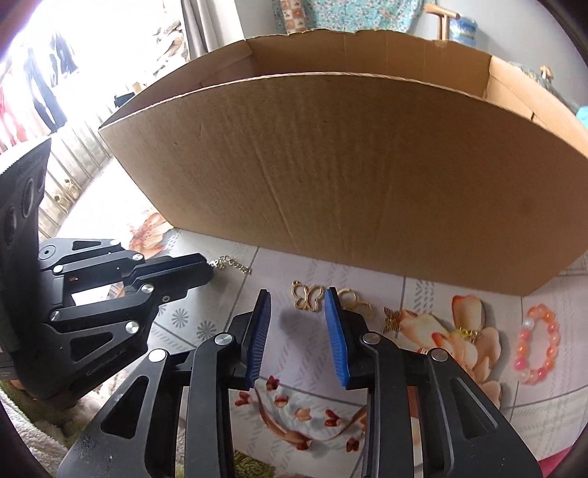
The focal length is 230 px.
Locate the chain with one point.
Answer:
(232, 264)

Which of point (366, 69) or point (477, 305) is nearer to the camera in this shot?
point (477, 305)

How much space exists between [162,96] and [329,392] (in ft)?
0.761

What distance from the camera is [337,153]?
0.211 ft

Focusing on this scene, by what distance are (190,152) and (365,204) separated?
0.246ft

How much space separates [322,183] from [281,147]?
2.0 centimetres

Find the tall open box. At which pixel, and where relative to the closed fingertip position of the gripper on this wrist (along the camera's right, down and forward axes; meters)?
(331, 166), offset (0.009, -0.061, -0.059)

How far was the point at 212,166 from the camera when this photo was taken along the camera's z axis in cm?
8.8

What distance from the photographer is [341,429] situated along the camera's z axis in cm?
8.5

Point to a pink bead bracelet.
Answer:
(537, 346)

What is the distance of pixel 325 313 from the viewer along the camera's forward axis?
0.371ft

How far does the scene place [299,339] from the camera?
11.7 cm

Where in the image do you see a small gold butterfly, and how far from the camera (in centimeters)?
(392, 318), 11.4 centimeters

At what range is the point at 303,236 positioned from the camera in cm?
12.0

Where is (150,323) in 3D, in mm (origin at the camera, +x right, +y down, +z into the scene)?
(-77, 42, 92)

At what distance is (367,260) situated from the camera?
12.1 centimetres

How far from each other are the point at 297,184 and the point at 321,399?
105 mm

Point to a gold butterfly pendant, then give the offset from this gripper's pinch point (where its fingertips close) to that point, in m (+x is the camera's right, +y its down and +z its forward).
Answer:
[307, 297], offset (0.003, -0.004, 0.000)

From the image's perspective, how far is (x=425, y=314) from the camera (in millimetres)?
111

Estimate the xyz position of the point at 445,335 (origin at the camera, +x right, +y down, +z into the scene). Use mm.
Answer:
(83, 54, 101)

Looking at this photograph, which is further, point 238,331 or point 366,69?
point 366,69

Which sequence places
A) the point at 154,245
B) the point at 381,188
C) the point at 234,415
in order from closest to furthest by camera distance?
the point at 381,188, the point at 234,415, the point at 154,245
